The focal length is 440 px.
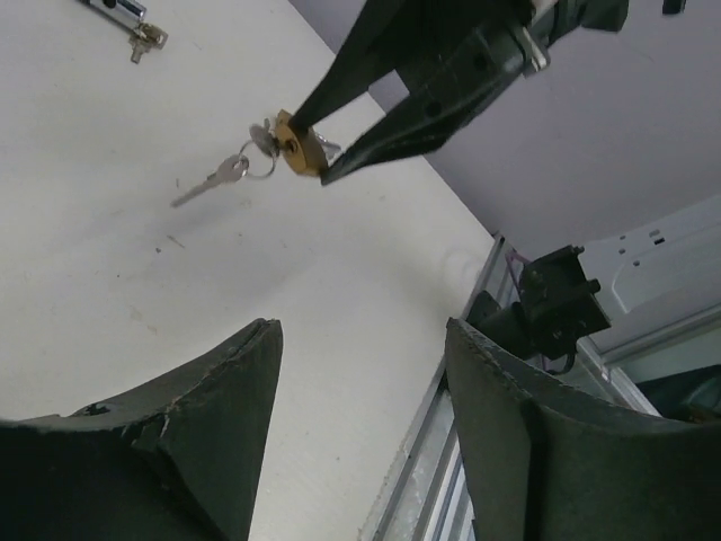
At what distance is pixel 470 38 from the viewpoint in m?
0.184

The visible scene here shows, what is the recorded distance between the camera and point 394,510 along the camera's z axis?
32.1 centimetres

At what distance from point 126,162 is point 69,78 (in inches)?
3.22

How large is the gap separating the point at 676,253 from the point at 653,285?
0.109 ft

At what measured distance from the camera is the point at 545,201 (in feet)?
2.340

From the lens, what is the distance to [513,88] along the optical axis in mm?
657

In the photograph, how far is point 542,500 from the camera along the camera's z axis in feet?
0.217

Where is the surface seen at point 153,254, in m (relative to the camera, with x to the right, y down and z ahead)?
(-0.141, -0.014, 0.300)

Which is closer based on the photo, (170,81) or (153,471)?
(153,471)

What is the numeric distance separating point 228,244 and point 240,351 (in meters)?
0.253

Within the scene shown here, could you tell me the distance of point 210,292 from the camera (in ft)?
1.024

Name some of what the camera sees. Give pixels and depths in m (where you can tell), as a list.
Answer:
- padlock [295, 150]: 0.239 m
- dangling spare key [214, 180]

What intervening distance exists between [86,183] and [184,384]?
26.7cm

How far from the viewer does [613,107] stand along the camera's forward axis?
0.619m

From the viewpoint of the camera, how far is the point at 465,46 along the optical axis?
18.7 centimetres

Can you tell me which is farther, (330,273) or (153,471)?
(330,273)

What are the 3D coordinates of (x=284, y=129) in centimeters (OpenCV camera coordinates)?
(-4.2, -7.9, 23.9)

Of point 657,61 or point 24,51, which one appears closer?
point 24,51
